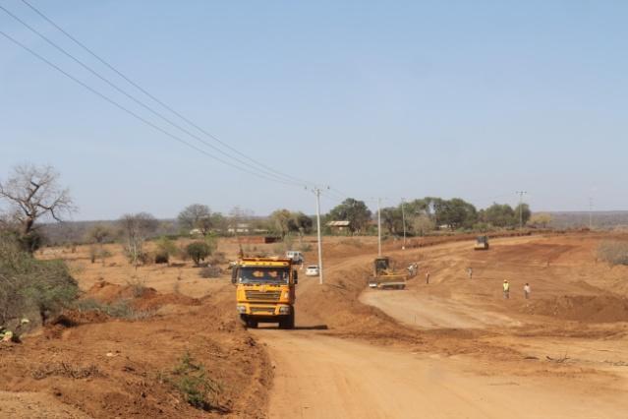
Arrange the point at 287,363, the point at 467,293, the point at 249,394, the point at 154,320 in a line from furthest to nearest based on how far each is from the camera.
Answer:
the point at 467,293 → the point at 154,320 → the point at 287,363 → the point at 249,394

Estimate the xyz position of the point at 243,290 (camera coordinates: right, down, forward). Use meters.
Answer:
(-3.13, 3.59, 31.88)

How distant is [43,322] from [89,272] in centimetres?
4768

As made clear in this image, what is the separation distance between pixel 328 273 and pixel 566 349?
4641cm

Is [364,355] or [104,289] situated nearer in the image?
[364,355]

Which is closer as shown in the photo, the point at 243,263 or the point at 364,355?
the point at 364,355

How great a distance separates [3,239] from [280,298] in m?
12.4

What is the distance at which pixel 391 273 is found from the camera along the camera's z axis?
66.6m

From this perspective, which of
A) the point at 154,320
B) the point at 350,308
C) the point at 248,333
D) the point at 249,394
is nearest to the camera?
the point at 249,394

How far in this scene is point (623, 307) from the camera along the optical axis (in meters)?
44.2

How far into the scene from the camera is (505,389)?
18031mm

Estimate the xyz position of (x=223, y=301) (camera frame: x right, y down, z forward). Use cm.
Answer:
(-616, 626, 4900)

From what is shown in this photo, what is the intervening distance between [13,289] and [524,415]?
804 inches

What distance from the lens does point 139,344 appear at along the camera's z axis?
20.6 meters

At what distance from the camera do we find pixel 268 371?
20094mm

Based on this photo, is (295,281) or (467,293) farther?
(467,293)

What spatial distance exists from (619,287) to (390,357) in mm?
44401

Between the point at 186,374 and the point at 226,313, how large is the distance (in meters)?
22.0

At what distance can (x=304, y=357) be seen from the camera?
2311 centimetres

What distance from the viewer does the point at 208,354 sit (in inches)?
790

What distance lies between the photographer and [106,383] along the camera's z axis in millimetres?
12703

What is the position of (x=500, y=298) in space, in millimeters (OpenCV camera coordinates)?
(14415, 6866, 55562)

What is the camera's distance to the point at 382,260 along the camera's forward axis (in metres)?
70.2
